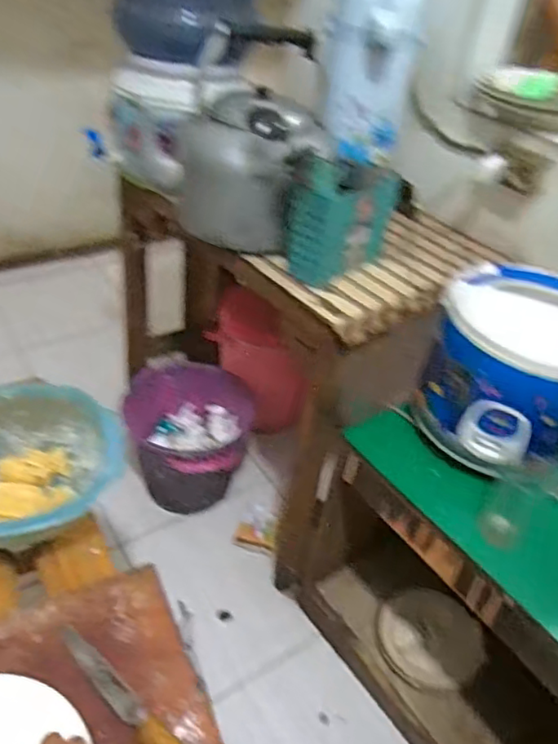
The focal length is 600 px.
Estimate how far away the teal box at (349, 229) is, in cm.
93.0
